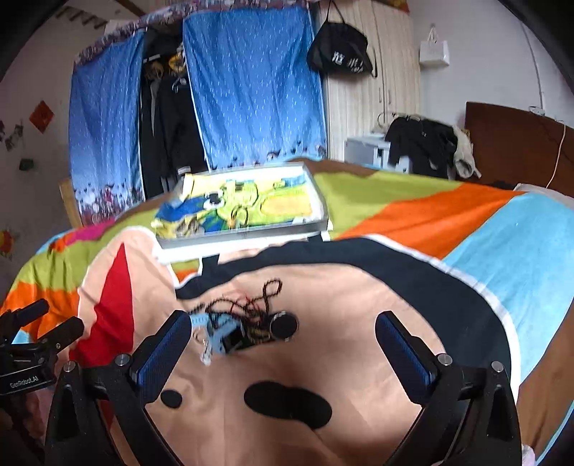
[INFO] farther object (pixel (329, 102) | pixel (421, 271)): pixel (329, 102)
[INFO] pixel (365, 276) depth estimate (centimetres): 31.7
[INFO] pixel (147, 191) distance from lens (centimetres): 110.0
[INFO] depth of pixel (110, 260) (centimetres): 39.2
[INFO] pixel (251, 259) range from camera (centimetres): 40.0
